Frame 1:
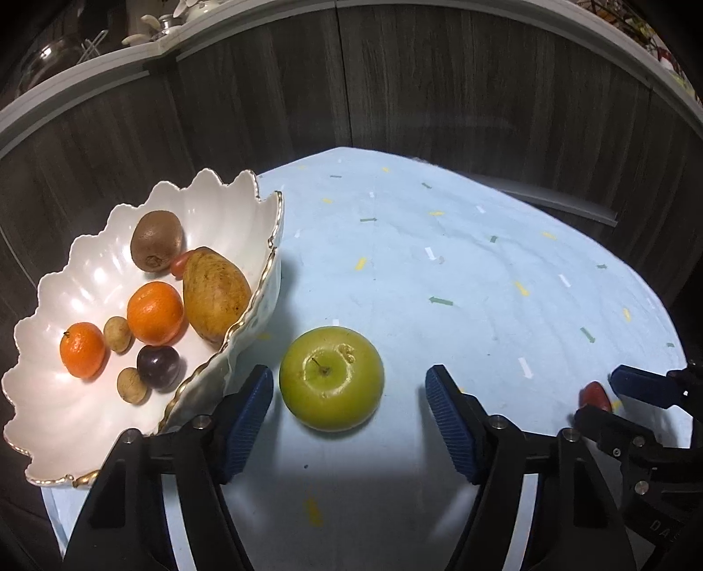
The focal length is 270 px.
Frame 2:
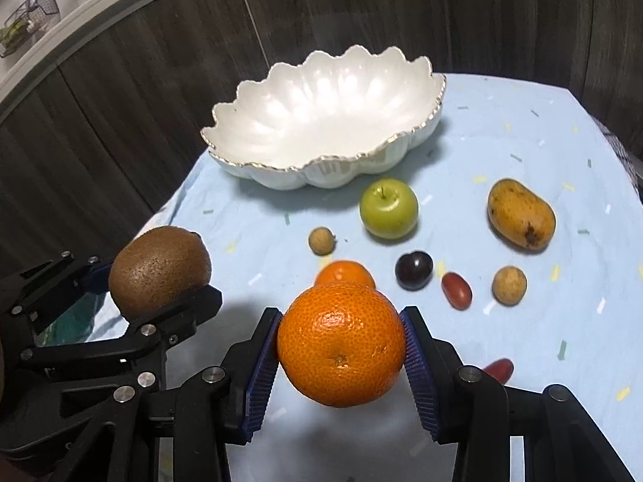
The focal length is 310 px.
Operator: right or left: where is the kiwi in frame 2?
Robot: left
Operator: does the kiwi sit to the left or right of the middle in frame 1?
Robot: left
